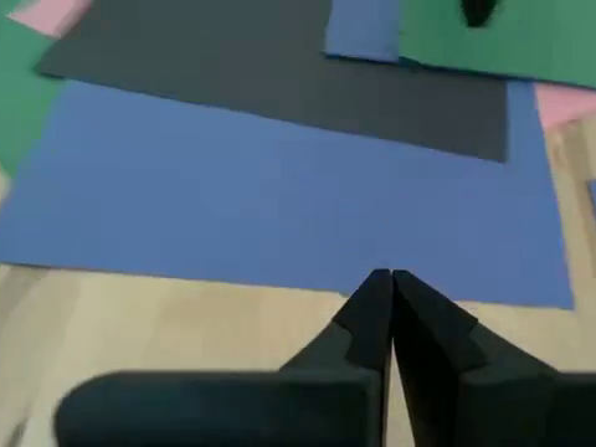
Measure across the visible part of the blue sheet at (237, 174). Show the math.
True size ≈ 32.2 cm
Opposite edges: (27, 160), (553, 196)
Apparent size = √((553 − 27)² + (196 − 160)²) = 527 px
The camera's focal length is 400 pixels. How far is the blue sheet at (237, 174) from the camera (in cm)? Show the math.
Depth = focal length × true size ÷ apparent size = 400 × 32.2 ÷ 527 = 24.4 cm
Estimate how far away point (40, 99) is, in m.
0.26
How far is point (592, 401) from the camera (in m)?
0.03
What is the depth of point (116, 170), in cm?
23.9
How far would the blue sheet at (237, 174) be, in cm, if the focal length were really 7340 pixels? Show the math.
Depth = focal length × true size ÷ apparent size = 7340 × 32.2 ÷ 527 = 448.5 cm
